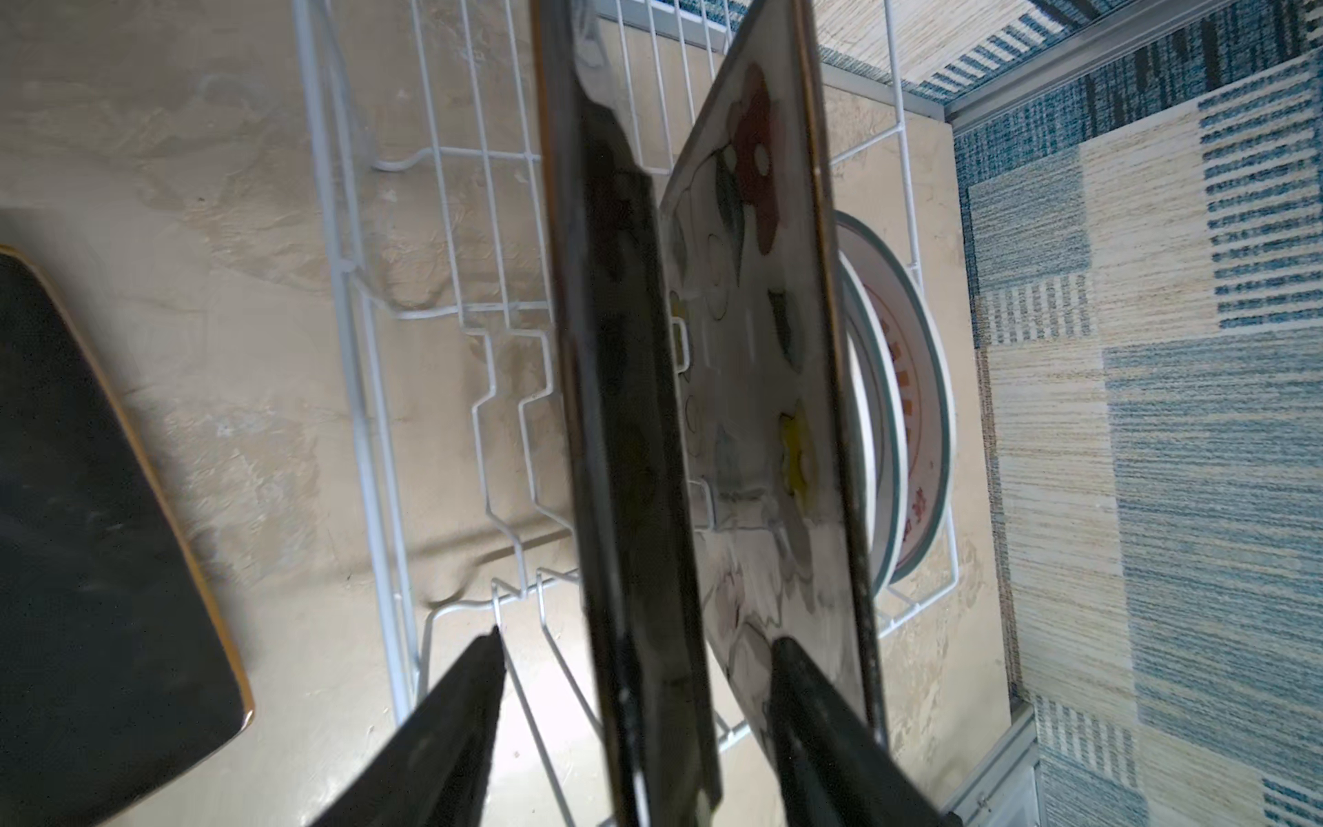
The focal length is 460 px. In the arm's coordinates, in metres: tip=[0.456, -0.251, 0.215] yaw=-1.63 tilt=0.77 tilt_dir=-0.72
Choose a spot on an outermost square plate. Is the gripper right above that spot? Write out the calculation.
Outermost square plate: at (746, 202)
Going straight down, the gripper lands at: (463, 533)
Offset right in the picture ≈ 0.033 m
Offset up in the picture ≈ 0.103 m
Picture right, in the arm's axes = (cos(yaw), sin(yaw)) = (cos(-1.63), sin(-1.63)) = (-0.059, -0.998)
Picture up, in the arm's axes = (-sin(yaw), cos(yaw)) = (0.998, -0.059)
Move = offset right · picture right + offset up · picture up = 0.033 · (-0.059, -0.998) + 0.103 · (0.998, -0.059) = (0.101, -0.039) m
Goal = tip + move = (0.456, -0.251) + (0.101, -0.039) = (0.557, -0.290) m
Distance to move = √(0.101² + (-0.039)²) = 0.108 m
Lined up (within 0.02 m)? 0.108 ≥ 0.02, so no
